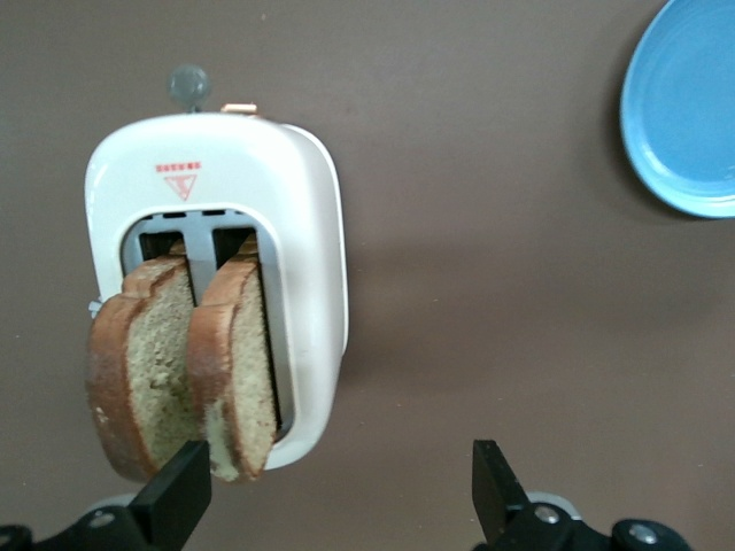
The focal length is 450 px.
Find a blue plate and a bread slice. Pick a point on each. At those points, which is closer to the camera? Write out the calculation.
Blue plate: at (678, 108), depth ≈ 37.2 cm
Bread slice: at (227, 356), depth ≈ 19.2 cm
Depths: 19.2 < 37.2
Closer to the camera: bread slice
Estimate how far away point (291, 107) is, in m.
0.378
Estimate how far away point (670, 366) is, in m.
0.442
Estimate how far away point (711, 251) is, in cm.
41.1
